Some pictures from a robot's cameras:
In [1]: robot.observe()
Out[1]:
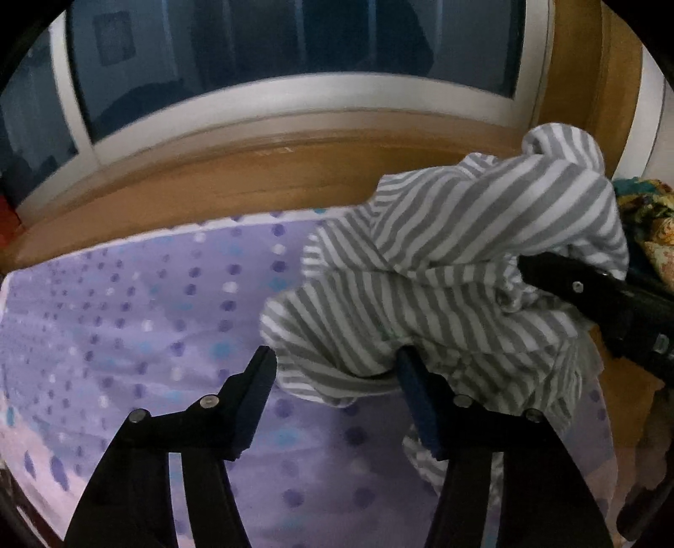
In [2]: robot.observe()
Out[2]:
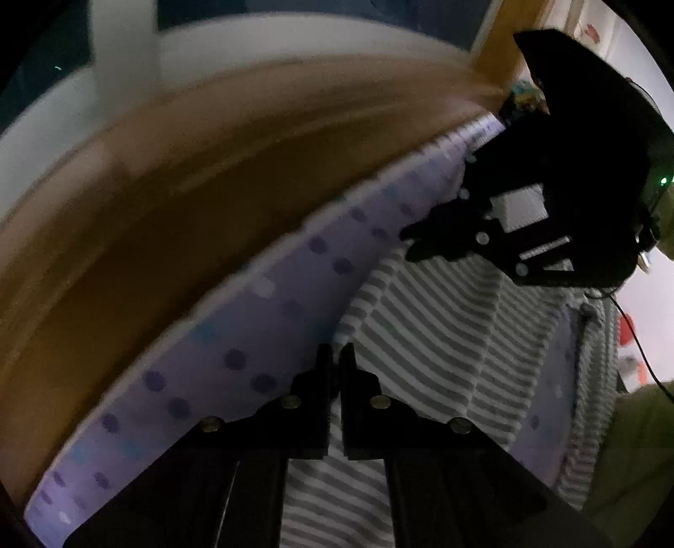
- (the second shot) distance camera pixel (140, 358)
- Around 11.4cm.
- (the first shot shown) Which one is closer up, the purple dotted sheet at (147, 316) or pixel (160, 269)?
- The purple dotted sheet at (147, 316).
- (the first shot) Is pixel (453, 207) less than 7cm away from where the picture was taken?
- No.
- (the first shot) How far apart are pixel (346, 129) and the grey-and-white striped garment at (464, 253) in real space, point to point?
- Around 17.8cm.
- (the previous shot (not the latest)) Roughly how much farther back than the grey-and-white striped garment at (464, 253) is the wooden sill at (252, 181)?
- Around 11.8cm.
